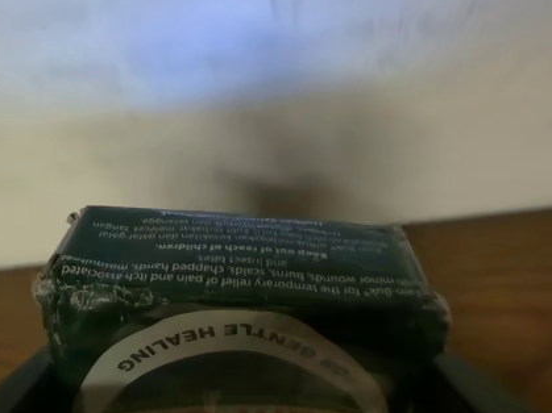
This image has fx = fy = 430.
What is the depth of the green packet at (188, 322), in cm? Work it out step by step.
Actual span ≈ 6.5 cm
Opposite edges: (45, 322), (448, 322)
Span in the image = 448 - 45 = 403 px
Distance = focal length × actual span / span in the image = 430 × 6.5 / 403 = 6.9 cm
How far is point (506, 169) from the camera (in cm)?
22.8
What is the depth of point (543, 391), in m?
0.207
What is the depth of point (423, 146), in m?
0.209
